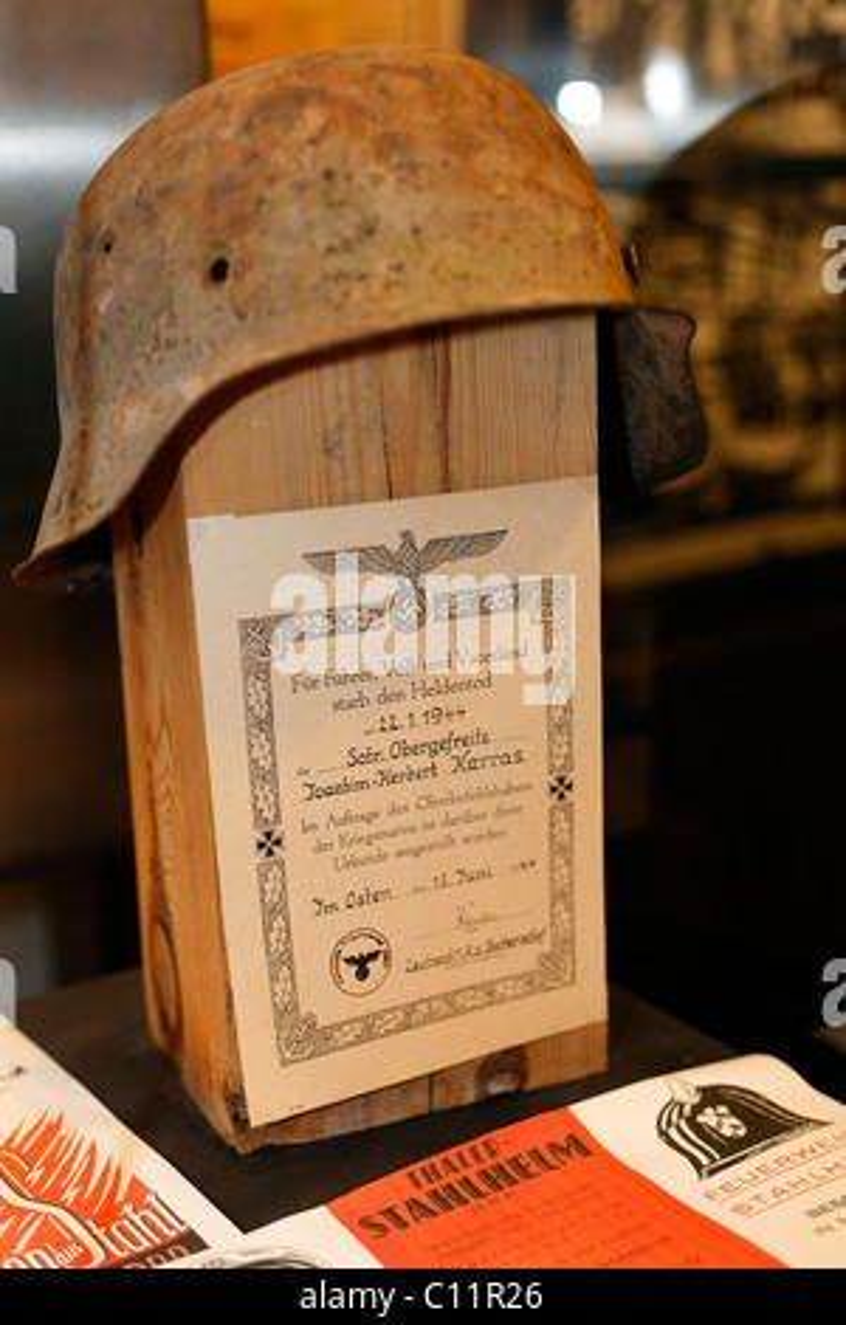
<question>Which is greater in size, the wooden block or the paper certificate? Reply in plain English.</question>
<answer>The wooden block, in real size.</answer>
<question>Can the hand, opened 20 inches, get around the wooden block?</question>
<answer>Yes.</answer>
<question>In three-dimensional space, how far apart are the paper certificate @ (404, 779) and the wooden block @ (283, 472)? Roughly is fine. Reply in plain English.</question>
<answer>About 6 inches.</answer>
